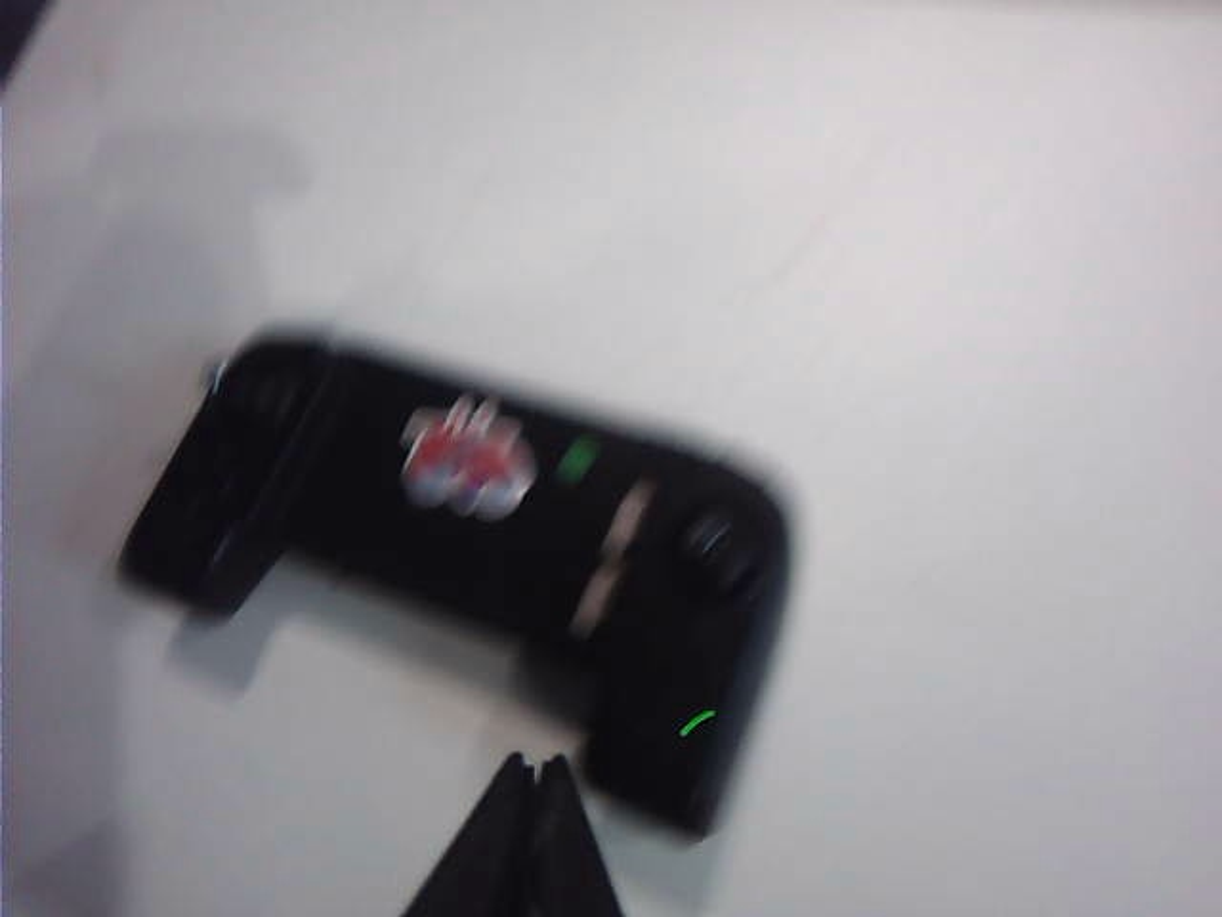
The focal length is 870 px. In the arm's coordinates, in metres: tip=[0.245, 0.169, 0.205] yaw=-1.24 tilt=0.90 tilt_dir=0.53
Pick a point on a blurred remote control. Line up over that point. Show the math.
Blurred remote control: at (480, 518)
Spot straight below the gripper: (734, 770)
Offset right in the image ≈ -0.080 m
Offset up in the image ≈ 0.075 m
Image right, in the arm's axes = (cos(yaw), sin(yaw)) = (cos(-1.24), sin(-1.24)) = (0.325, -0.946)
Image up, in the arm's axes = (-sin(yaw), cos(yaw)) = (0.946, 0.325)
Move = offset right × image right + offset up × image up = -0.080 × (0.325, -0.946) + 0.075 × (0.946, 0.325) = (0.045, 0.100) m
Target = tip + move = (0.245, 0.169) + (0.045, 0.100) = (0.290, 0.269) m
Length of the move = √(0.045² + 0.100²) = 0.110 m
Lined up to begin with (within 0.02 m)? 0.110 ≥ 0.02, so no
